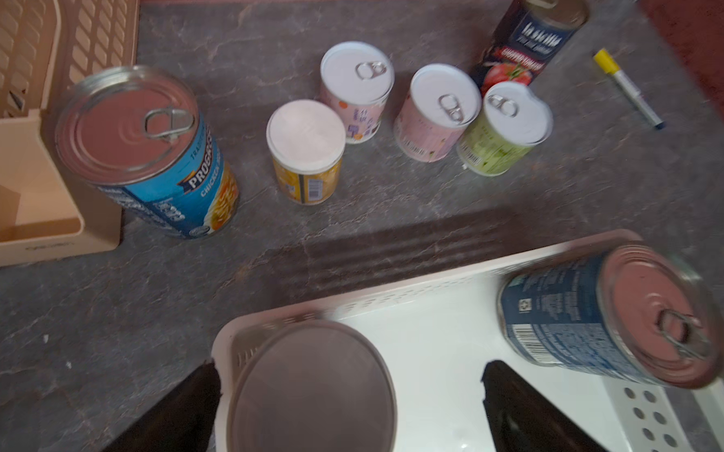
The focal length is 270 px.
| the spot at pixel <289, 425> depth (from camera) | 4.1 inches |
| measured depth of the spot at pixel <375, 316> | 10.3 inches |
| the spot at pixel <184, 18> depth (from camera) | 13.3 inches |
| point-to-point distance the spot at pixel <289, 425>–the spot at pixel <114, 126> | 7.7 inches |
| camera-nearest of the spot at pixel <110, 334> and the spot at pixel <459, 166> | the spot at pixel <110, 334> |
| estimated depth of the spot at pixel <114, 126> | 6.6 inches |
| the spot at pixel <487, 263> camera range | 8.3 inches |
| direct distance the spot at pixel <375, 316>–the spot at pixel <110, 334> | 8.9 inches |
